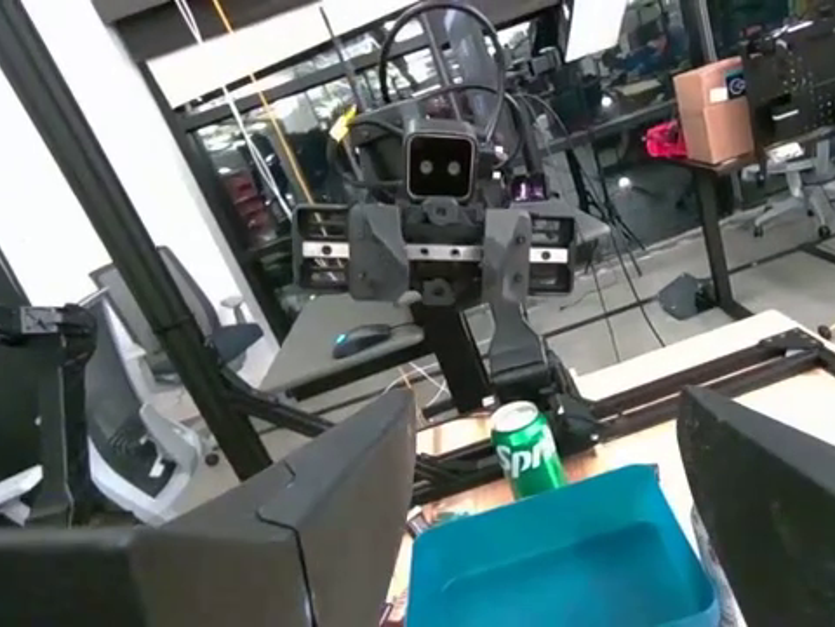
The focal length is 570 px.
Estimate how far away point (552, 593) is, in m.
0.544
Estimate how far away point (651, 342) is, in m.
2.774
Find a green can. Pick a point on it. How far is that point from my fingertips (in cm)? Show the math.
Where the fingertips would meet: pixel (558, 410), depth ≈ 10.9 cm
Green can: pixel (522, 441), depth ≈ 60.8 cm
Ahead = object depth - fingertip depth = 60.8 - 10.9 = 49.9 cm
Right of the fingertips ≈ 1.0 cm
Down from the fingertips ≈ 11.8 cm
Distance = √(ahead² + right² + down²) = √(49.9² + 1.0² + 11.8²) = 51.3 cm
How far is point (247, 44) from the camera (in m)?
3.439
